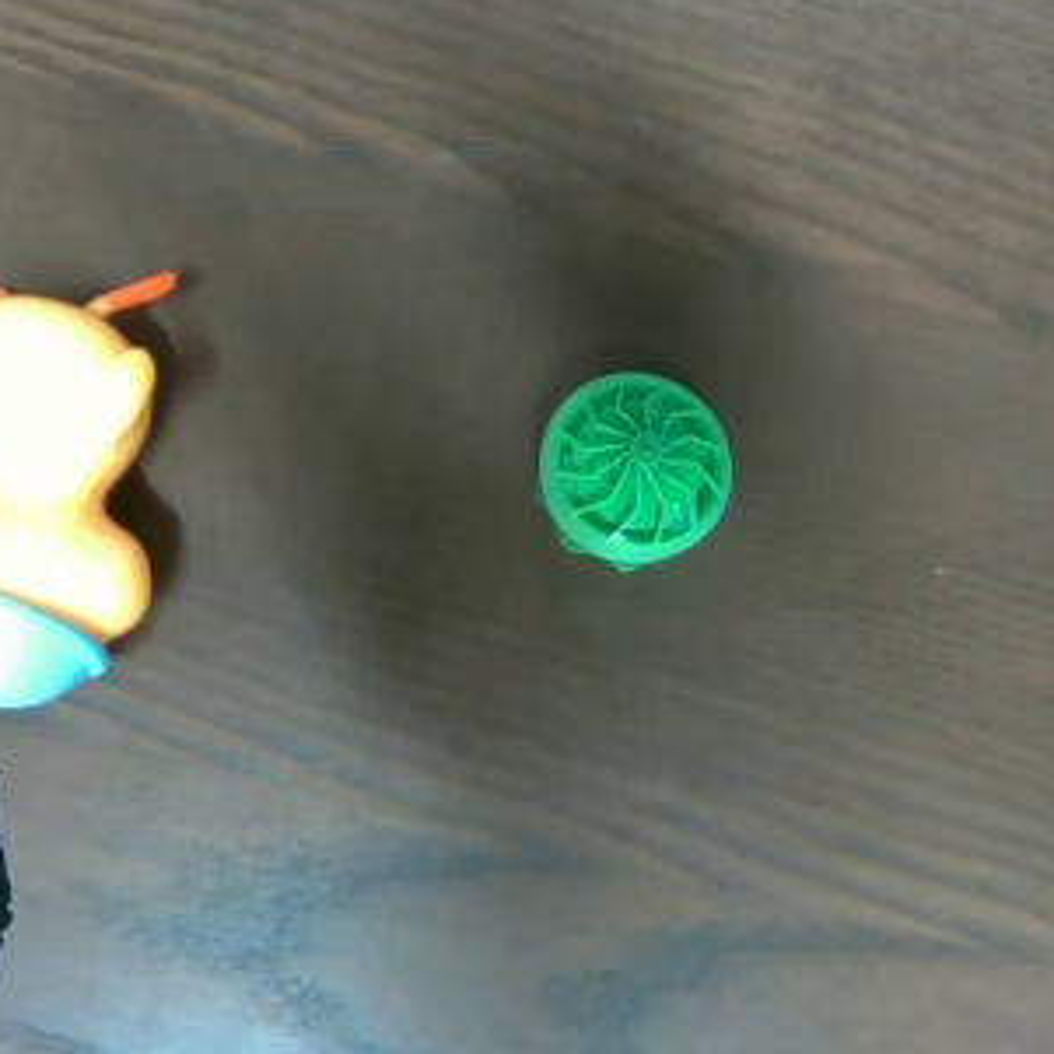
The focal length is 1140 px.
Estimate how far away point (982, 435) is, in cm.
34.3
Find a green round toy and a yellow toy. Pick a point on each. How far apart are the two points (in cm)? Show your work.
Green round toy: at (635, 456), depth ≈ 30.0 cm
Yellow toy: at (19, 593), depth ≈ 26.2 cm
Difference across the image ≈ 14.9 cm
Depth difference = 30.0 - 26.2 = 3.8 cm
Straight-line distance = sqrt(difference across the image^2 + depth difference^2) = sqrt(14.9^2 + 3.8^2) = 15.4 cm
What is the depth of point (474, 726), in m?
0.303
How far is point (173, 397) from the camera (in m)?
0.323
